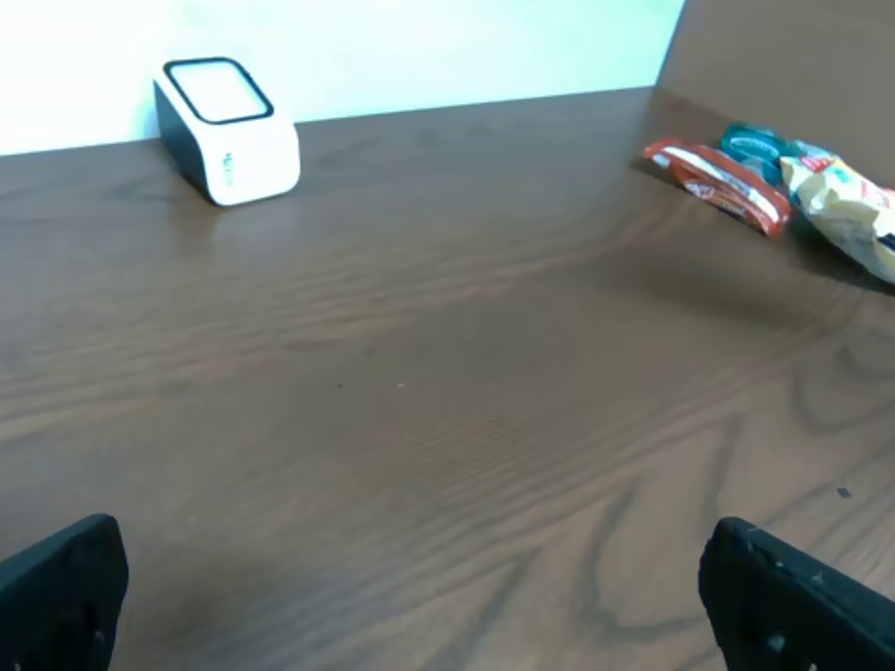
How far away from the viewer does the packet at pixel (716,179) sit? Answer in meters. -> Around 0.616 meters.
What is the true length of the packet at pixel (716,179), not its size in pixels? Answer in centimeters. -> Somewhere around 15.8 centimeters.
